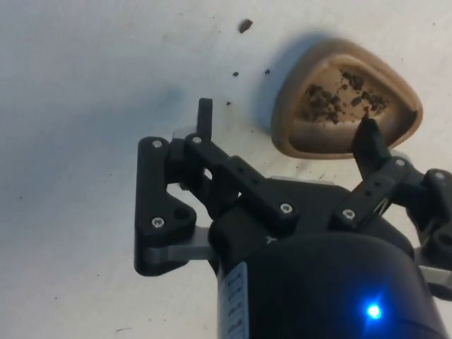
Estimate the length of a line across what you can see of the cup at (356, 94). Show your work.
Real span ≈ 7.3 cm
Edge pixels: (317, 159), (379, 59)
Span in the image = √((379 - 317)² + (159 - 59)²) = 118 px
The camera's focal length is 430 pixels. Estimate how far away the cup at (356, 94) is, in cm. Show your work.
Distance = focal length × real span / span in the image = 430 × 7.3 / 118 = 26.6 cm
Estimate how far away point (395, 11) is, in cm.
24.3
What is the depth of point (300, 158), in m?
0.29
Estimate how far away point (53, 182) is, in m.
0.30
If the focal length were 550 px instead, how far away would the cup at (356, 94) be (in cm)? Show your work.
Distance = focal length × real span / span in the image = 550 × 7.3 / 118 = 34.0 cm
